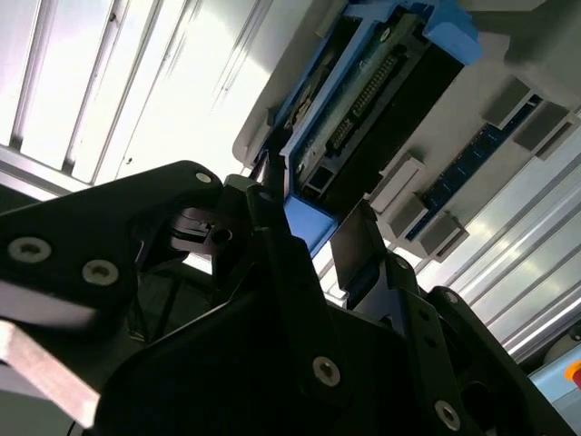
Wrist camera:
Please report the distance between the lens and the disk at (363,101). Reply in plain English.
The disk at (363,101) lies at roughly 12.0 centimeters from the camera.
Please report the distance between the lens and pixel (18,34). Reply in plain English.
Pixel (18,34) lies at roughly 24.2 centimeters from the camera.
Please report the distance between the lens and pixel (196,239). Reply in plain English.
Pixel (196,239) lies at roughly 10.6 centimeters from the camera.
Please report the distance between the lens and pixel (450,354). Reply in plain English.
Pixel (450,354) lies at roughly 10.1 centimeters from the camera.
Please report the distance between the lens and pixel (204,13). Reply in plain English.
Pixel (204,13) lies at roughly 23.8 centimeters from the camera.
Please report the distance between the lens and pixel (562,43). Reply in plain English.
Pixel (562,43) lies at roughly 11.6 centimeters from the camera.
